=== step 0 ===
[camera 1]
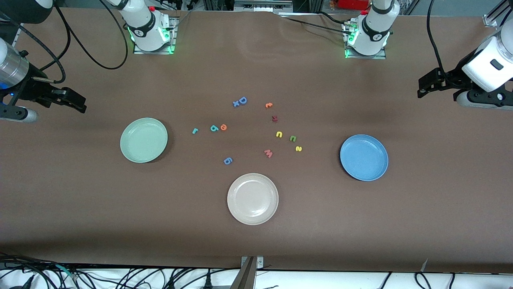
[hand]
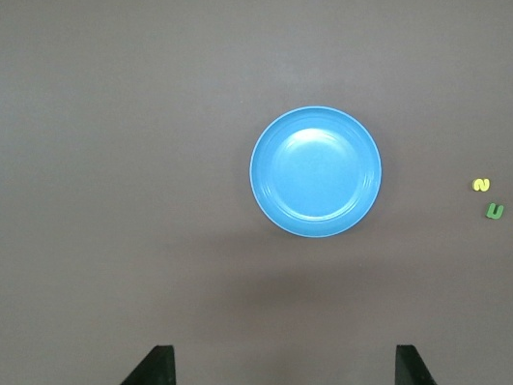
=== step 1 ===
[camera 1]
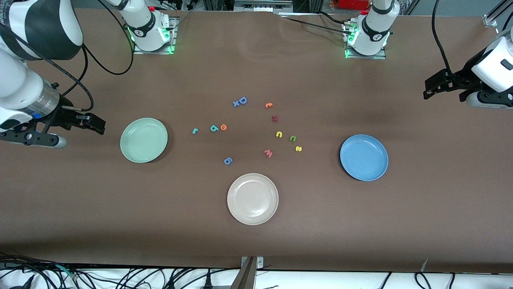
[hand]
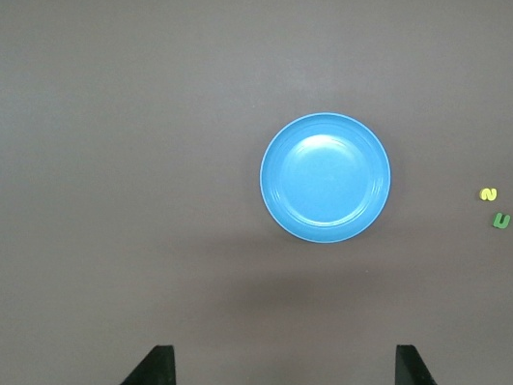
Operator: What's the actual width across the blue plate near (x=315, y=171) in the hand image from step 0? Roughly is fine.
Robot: approx. 8 inches
